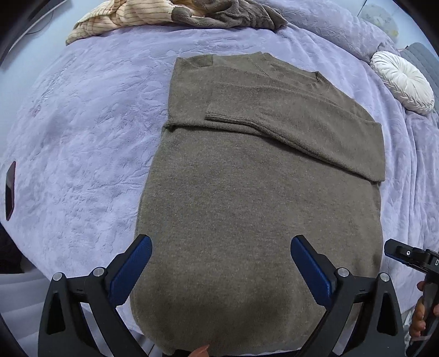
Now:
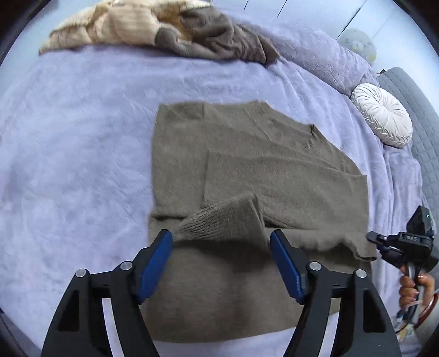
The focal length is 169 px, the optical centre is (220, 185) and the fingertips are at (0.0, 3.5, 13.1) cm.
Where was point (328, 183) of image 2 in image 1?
[334, 117]
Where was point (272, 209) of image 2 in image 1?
[269, 123]
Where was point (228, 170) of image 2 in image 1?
[230, 95]
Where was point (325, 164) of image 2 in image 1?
[329, 101]
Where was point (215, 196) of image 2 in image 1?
[216, 111]
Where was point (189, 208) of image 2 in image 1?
[195, 119]
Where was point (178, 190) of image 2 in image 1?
[187, 109]
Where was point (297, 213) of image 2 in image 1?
[296, 132]
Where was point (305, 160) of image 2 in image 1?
[306, 94]
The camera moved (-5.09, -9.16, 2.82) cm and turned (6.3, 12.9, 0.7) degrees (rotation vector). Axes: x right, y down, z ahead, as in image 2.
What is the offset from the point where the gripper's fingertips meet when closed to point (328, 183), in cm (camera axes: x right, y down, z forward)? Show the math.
In image 1: (334, 117)
Lens distortion: too large to triangulate
Depth ≈ 26.2 cm
Right of the camera ≈ 19.7 cm
Down from the camera ≈ -0.5 cm
Offset = (right, down, depth) - fingertips = (19.7, -0.5, 26.2) - (0.0, 3.5, 13.1) = (19.7, -4.0, 13.1) cm
Between the fingers? no
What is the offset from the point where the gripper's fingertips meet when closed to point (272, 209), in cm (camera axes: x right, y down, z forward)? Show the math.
In image 1: (269, 123)
Lens distortion: too large to triangulate
Depth ≈ 20.4 cm
Right of the camera ≈ 6.6 cm
Down from the camera ≈ 3.0 cm
Offset = (right, down, depth) - fingertips = (6.6, 3.0, 20.4) - (0.0, 3.5, 13.1) = (6.6, -0.5, 7.3) cm
Between the fingers? no
